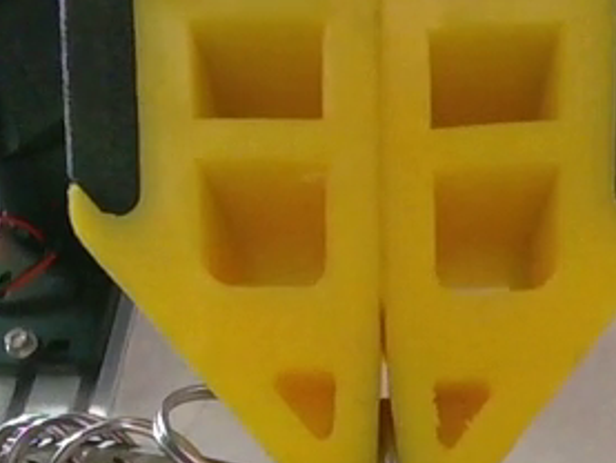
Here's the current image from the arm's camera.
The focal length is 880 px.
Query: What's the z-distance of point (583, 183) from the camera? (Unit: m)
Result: From the look of it, point (583, 183) is 0.069 metres from the camera.
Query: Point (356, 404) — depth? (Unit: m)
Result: Point (356, 404) is at a depth of 0.073 metres.
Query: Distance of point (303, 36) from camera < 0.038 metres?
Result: no
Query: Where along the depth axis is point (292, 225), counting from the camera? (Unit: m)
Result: Point (292, 225) appears at a camera distance of 0.078 metres.
